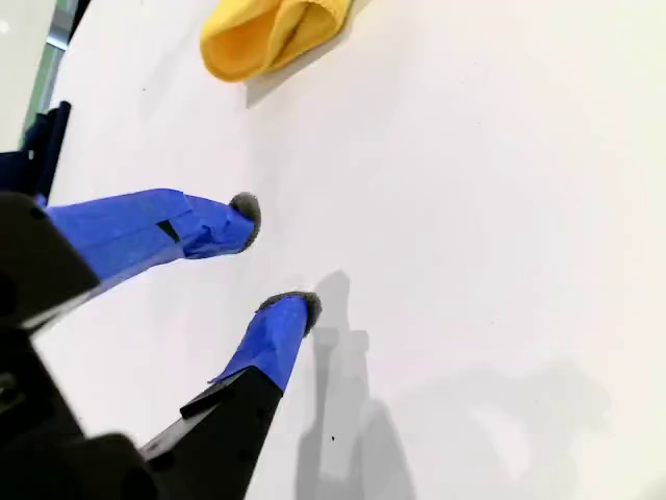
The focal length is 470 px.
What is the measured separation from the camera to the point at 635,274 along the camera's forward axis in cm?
11.5

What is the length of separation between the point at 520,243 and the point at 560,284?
18 millimetres

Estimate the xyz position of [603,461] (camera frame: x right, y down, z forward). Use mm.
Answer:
(63, 50, 111)

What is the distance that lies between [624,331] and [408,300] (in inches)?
2.55

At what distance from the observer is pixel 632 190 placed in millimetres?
121

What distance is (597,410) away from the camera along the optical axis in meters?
0.114

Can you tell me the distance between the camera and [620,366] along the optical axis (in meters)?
0.113

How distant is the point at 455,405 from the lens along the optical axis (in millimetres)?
139

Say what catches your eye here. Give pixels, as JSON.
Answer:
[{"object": "towel", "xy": [273, 33]}]

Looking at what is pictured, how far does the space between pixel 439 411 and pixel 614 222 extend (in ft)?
0.237

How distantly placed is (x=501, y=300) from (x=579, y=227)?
2.9 cm

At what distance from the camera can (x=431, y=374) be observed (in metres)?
0.147

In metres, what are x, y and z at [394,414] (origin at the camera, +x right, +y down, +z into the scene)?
(0.019, 0.054, 0.153)

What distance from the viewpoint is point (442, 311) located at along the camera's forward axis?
0.150 meters

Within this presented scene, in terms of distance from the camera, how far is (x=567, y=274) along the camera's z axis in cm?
12.7

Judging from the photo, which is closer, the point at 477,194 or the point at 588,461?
the point at 588,461
